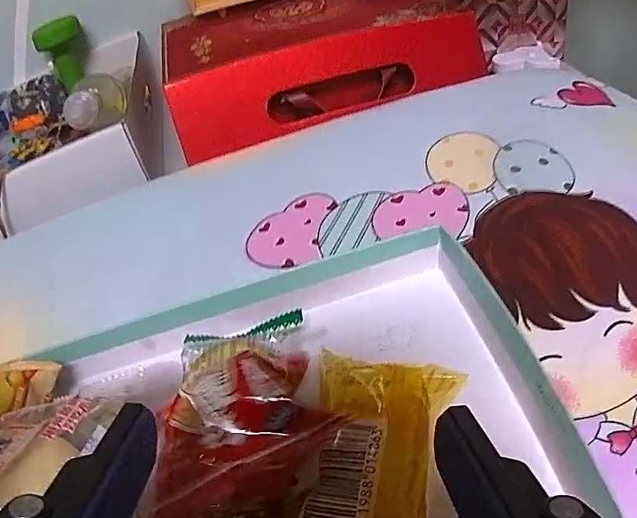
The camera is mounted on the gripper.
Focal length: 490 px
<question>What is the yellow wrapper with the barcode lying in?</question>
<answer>The yellow wrapper is lying in a shallow white box with a green rim.</answer>
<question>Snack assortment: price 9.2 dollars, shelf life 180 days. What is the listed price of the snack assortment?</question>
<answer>The snack assortment is priced at 9.2 dollars.</answer>
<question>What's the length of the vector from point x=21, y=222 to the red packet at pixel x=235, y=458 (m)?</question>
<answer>~0.381 metres</answer>
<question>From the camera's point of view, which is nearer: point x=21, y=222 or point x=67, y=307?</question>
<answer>point x=67, y=307</answer>
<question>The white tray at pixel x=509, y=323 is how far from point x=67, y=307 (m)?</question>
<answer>~0.279 metres</answer>
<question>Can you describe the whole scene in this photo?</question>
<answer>A shallow white box with a green rim holds several wrapped items in red, yellow and clear packaging, with two dark gripper fingers at the bottom edge. It sits on a pale surface printed with a cartoon child and patterned balloons. Behind it are a red box with a cut-out handle and a white box holding assorted small items.</answer>
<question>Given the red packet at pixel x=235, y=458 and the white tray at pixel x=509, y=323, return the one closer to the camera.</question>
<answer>the red packet</answer>
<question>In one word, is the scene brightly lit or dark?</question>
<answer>Bright</answer>
